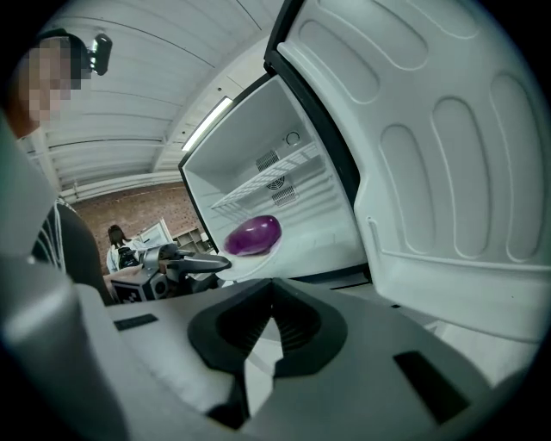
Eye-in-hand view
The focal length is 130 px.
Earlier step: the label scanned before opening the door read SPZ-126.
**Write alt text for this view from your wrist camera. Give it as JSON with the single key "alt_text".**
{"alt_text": "Fisheye view over a dark robot gripper towards an open white fridge compartment holding a shiny purple object, with people and a brick wall at left."}

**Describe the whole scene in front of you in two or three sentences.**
Past my dark gripper fingers there is an open white fridge or freezer compartment with a wire shelf and a shiny purple, eggplant-like object inside. Its door is swung open on the right. On the left are a person close by with a blurred face, another person with dark hair further back, some equipment and a brick wall, all under a white ceiling.

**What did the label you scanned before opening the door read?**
The label read SPZ-126.

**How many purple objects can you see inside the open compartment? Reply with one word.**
One

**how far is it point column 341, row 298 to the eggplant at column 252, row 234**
13.6 centimetres

